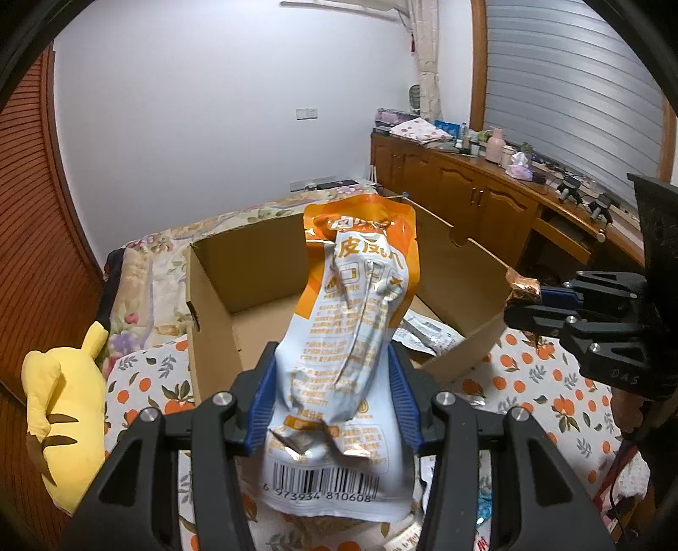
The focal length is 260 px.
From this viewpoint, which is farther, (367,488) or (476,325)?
(476,325)

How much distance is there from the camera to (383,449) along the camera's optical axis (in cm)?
7.8

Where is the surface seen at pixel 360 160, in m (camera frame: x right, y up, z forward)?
(0.220, 1.103, 2.183)

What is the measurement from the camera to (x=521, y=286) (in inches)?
5.47

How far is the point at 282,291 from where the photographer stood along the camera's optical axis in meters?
0.371

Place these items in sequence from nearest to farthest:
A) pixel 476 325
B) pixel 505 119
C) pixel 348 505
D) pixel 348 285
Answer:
pixel 348 505, pixel 348 285, pixel 476 325, pixel 505 119

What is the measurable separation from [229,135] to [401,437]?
2022mm

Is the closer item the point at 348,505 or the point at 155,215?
the point at 348,505

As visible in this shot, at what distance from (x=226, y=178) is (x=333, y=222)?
1.970 metres

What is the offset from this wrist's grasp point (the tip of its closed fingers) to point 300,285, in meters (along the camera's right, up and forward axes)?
(-0.053, 0.029, 0.249)

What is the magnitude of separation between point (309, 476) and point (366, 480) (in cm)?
2.0

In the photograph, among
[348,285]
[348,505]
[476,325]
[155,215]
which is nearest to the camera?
[348,505]

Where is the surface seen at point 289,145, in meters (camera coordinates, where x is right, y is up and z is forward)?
(-0.373, 1.067, 1.828)

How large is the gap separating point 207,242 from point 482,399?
37.5 cm

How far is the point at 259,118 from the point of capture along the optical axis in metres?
1.585

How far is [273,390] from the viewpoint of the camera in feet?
0.307

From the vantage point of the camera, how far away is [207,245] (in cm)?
28.3

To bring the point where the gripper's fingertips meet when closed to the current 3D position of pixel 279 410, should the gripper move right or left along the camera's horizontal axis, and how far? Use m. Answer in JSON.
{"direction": "left", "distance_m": 0.022}

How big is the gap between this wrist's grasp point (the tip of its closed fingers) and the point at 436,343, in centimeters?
20.5

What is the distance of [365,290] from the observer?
0.358 ft

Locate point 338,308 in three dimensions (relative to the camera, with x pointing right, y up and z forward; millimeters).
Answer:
(1, -11, 110)

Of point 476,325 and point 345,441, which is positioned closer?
point 345,441

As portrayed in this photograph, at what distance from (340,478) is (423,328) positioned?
0.265 meters

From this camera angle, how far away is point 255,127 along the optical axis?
5.303 feet

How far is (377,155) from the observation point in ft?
6.850

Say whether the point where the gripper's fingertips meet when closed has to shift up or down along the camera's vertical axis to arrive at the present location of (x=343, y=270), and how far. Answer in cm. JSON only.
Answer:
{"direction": "up", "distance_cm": 4.0}

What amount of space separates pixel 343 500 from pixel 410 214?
0.148 metres
